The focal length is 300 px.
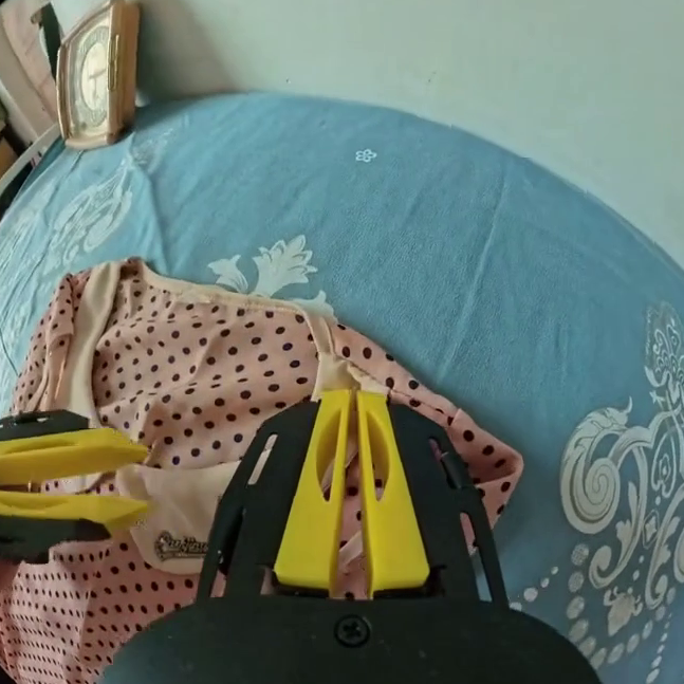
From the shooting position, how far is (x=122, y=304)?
0.751 ft

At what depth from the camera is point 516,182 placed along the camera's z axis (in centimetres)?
24.9

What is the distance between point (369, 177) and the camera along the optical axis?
258mm

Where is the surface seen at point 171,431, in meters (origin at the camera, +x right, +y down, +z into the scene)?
(-0.115, 0.055, 0.172)

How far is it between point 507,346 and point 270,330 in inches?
6.44

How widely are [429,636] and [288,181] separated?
0.320 metres

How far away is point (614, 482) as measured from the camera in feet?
0.450

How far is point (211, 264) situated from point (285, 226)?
0.069 m

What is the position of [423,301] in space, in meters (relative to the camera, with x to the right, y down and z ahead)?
(0.056, -0.029, 0.202)

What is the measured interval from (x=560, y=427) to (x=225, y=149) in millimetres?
433

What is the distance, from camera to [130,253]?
0.258 metres

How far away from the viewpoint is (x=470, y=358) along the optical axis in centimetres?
18.3

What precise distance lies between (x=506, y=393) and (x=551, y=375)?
0.040 metres

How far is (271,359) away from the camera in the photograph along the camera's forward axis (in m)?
0.191

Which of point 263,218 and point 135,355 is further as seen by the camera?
point 263,218

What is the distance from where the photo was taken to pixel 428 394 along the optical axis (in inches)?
6.45

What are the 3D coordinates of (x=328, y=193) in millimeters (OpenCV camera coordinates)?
(-13, -134, 254)

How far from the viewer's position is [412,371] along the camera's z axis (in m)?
0.183

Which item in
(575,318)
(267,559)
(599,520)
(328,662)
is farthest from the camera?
(575,318)

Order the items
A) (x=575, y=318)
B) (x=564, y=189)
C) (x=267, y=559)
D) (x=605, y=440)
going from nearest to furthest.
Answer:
1. (x=267, y=559)
2. (x=605, y=440)
3. (x=575, y=318)
4. (x=564, y=189)

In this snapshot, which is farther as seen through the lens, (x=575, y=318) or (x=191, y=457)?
(x=575, y=318)

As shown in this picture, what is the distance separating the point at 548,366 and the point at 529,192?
0.601ft

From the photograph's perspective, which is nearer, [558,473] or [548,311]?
[558,473]
